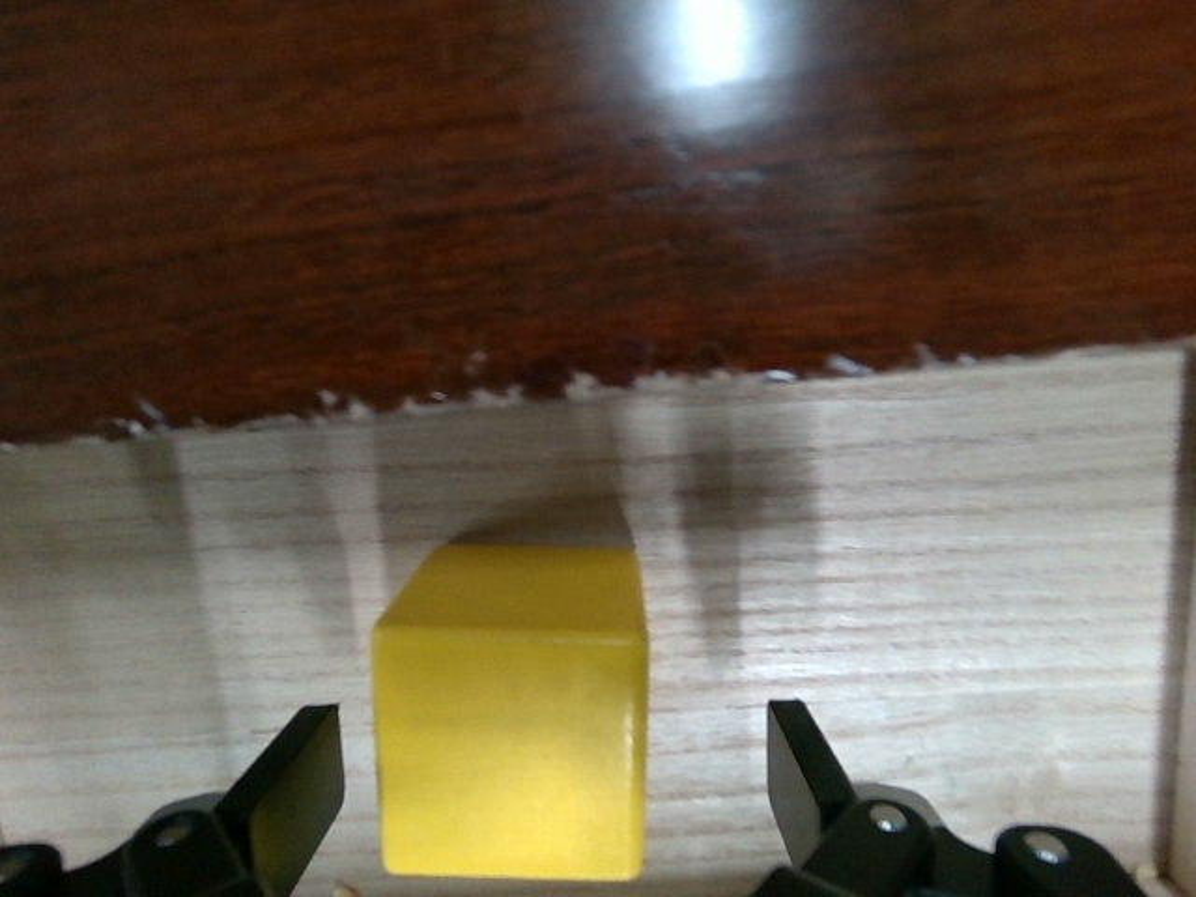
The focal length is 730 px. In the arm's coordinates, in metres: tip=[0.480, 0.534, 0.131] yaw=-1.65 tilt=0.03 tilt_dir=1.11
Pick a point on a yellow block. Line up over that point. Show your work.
Yellow block: pixel (509, 707)
Going straight down, the gripper lands at: (555, 714)
Offset right in the image ≈ -0.004 m
Offset up in the image ≈ 0.019 m
Image right, in the arm's axes = (cos(yaw), sin(yaw)) = (cos(-1.65), sin(-1.65)) = (-0.079, -0.997)
Image up, in the arm's axes = (-sin(yaw), cos(yaw)) = (0.997, -0.079)
Move = offset right × image right + offset up × image up = -0.004 × (-0.079, -0.997) + 0.019 × (0.997, -0.079) = (0.019, 0.002) m
New position = tip + move = (0.480, 0.534) + (0.019, 0.002) = (0.499, 0.536) m
Length of the move = √(0.019² + 0.002²) = 0.019 m
Lined up already (within 0.02 m)? 0.019 < 0.02, so yes
